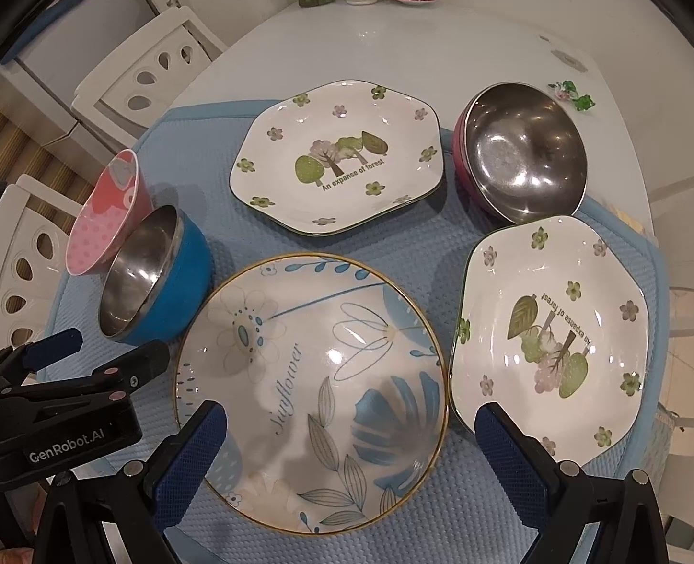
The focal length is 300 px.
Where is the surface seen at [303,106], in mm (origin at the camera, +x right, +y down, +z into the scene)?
(-48, -197, 288)

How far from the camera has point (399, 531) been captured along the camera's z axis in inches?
5.92

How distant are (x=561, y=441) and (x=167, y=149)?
0.551 metres

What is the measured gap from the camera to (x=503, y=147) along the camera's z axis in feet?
0.696

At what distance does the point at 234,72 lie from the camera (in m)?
0.402

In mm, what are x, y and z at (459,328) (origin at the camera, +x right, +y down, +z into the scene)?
(68, 27, 170)

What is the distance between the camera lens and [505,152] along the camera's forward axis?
0.699ft

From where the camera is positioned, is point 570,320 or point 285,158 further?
point 285,158

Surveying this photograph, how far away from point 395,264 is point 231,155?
0.228 meters

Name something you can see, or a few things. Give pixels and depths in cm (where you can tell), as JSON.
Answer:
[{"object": "flower-print hexagonal ceramic plate", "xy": [340, 158], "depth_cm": 26.8}, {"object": "glossy white oval worktop", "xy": [392, 43]}, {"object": "quilted blue fabric placemat", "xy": [392, 240], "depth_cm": 22.9}]

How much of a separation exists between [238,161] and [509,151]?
0.250m

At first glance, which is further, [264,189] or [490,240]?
[264,189]

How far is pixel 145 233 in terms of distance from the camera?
0.230 metres

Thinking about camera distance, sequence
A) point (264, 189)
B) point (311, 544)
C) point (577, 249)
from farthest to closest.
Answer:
point (264, 189) → point (577, 249) → point (311, 544)

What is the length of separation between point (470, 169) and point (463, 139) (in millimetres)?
24

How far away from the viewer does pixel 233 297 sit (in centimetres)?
21.4

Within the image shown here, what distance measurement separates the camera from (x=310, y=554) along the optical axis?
15.2 centimetres

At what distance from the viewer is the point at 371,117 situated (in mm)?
283
